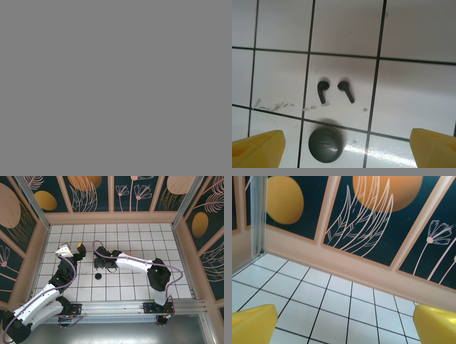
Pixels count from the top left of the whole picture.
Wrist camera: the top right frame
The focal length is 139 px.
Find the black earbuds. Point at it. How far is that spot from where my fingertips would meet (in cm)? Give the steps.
Where the fingertips would meet: pixel (346, 136), depth ≈ 9.3 cm
Black earbuds: pixel (323, 85), depth ≈ 19.1 cm
Forward = object depth - fingertip depth = 19.1 - 9.3 = 9.8 cm
Right of the fingertips ≈ -3.1 cm
Down from the fingertips ≈ -3.4 cm
Distance = √(forward² + right² + down²) = √(9.8² + (-3.1)² + (-3.4)²) = 10.8 cm
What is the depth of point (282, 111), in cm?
21.8
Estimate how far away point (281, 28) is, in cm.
21.4
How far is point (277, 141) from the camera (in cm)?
8.5
